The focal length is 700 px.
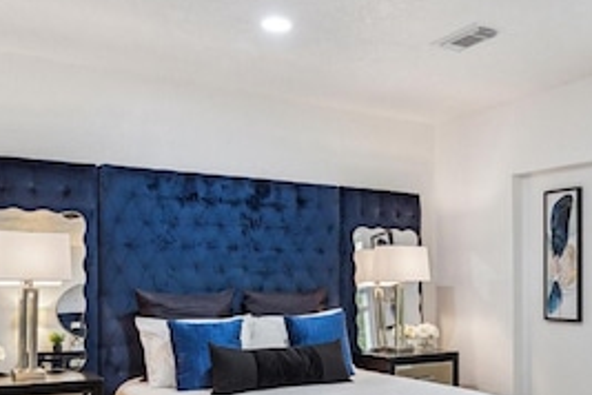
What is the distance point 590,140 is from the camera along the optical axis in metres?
4.64

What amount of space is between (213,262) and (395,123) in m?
2.06

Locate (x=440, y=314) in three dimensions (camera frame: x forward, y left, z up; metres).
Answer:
(5.83, -1.24, -1.00)

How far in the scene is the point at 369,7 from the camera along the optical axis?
12.0 feet

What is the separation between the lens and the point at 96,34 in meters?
4.14

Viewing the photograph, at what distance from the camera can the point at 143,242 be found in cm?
460

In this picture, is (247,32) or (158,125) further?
(158,125)

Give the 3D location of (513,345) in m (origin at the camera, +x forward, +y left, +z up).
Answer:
(5.10, -1.65, -1.12)

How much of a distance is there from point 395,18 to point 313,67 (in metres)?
0.94

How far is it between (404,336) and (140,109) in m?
2.53

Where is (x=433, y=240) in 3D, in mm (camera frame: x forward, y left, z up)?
(5957, -1192, -379)

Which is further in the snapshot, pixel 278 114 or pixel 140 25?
pixel 278 114

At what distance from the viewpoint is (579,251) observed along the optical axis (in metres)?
4.76

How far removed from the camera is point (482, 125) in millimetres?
5595

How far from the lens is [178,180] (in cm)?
478

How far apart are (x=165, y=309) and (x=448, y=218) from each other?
8.47ft

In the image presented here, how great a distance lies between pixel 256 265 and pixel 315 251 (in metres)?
0.49

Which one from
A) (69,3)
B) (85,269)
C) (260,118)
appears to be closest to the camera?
(69,3)

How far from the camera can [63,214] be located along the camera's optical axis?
173 inches

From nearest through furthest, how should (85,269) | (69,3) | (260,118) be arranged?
(69,3) < (85,269) < (260,118)

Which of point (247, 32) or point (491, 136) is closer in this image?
point (247, 32)

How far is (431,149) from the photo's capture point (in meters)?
6.04

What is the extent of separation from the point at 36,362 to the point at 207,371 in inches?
40.1
